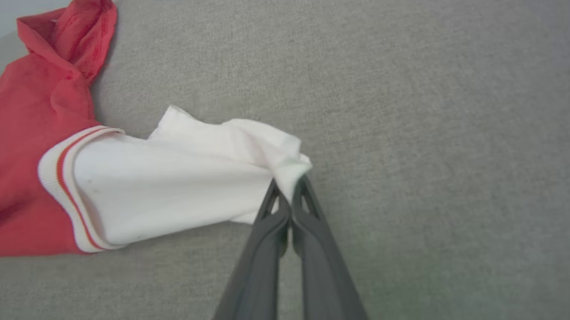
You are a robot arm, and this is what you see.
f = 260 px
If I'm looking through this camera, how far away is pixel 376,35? Roughly 17.7 centimetres from the viewpoint.
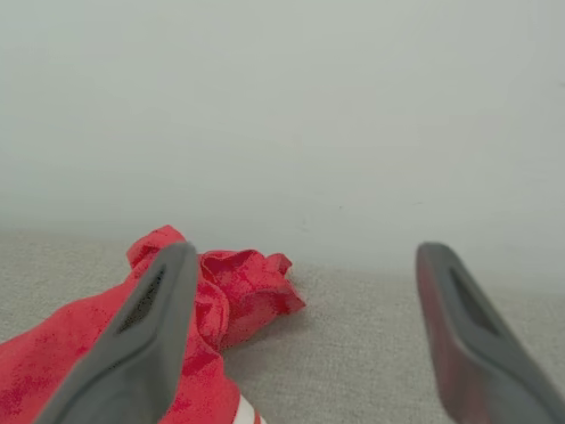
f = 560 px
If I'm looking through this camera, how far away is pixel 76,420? Roughly 7.0 centimetres from the viewpoint.
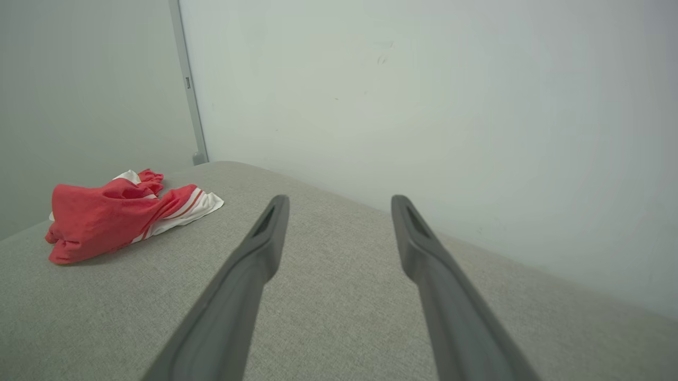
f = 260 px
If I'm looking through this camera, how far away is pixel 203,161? Roughly 103.5 centimetres from the viewpoint.
